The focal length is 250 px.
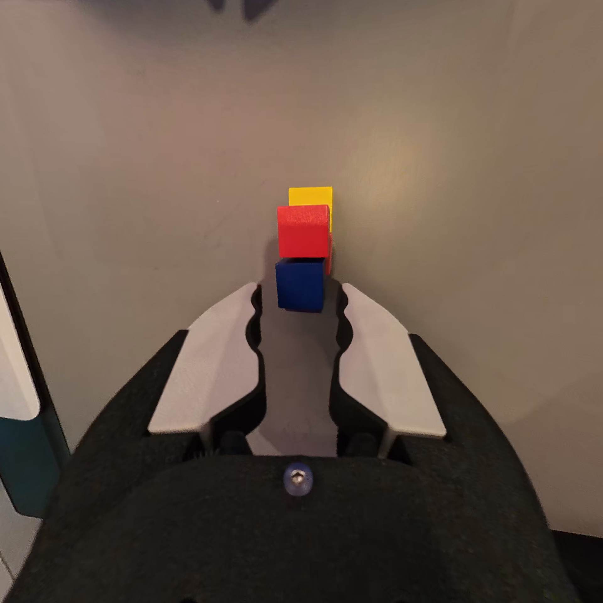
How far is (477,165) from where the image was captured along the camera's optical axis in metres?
0.15

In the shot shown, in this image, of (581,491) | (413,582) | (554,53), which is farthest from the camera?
(581,491)

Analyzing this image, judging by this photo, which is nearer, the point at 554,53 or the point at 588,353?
the point at 554,53

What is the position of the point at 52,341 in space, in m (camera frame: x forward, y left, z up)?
(0.236, 0.233, -0.038)

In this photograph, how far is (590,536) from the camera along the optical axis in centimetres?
21.1

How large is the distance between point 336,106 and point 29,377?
0.36 meters

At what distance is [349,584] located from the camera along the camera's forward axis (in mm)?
38

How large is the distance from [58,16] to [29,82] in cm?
4.6

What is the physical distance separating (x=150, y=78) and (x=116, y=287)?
15.0cm

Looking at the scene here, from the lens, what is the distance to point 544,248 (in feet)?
0.51

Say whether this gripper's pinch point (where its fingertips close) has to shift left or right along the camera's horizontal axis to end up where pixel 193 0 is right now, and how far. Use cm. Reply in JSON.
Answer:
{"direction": "left", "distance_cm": 6.1}

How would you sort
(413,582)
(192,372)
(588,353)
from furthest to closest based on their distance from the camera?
1. (588,353)
2. (192,372)
3. (413,582)

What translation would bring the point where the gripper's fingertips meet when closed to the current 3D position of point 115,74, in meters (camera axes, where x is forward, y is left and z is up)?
(0.018, 0.118, 0.138)

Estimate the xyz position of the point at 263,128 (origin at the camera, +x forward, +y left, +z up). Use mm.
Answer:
(160, 24, 109)

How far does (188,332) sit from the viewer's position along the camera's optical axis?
9.1 cm

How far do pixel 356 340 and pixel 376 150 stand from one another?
0.13 metres

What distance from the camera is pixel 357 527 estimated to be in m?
0.04

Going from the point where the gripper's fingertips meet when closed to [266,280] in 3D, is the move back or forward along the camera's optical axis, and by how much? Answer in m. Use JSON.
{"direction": "forward", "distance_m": 0.045}

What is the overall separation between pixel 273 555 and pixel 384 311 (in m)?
0.09

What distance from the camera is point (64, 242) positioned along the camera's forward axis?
0.669 ft

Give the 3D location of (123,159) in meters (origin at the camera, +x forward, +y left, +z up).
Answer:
(0.178, 0.125, 0.100)

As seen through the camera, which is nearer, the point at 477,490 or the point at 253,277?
the point at 477,490

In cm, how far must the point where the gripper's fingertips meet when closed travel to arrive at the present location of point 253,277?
5.8

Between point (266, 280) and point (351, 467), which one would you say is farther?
point (266, 280)

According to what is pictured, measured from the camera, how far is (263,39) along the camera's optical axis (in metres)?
0.15

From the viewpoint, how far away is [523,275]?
16.3cm
